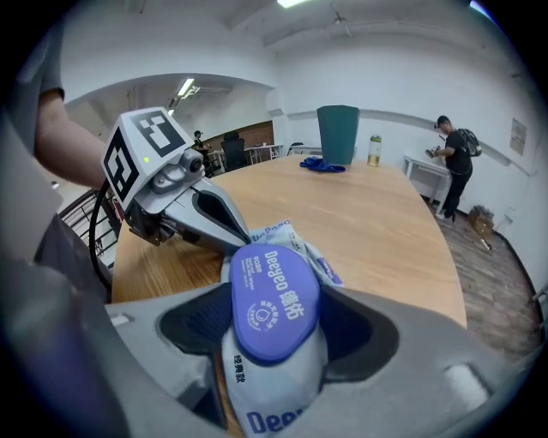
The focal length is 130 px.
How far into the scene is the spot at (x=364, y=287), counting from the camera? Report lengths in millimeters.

It's 108 mm away.

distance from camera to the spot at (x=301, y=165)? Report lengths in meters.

I'd estimate 0.572 m.

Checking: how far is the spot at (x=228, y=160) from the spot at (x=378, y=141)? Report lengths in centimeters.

Looks like 272.1 cm.

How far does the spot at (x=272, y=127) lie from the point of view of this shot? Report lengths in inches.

It's 116.4 in away.

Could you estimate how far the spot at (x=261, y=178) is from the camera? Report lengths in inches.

Somewhere near 18.2 in.

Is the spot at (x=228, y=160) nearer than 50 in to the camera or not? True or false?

False.

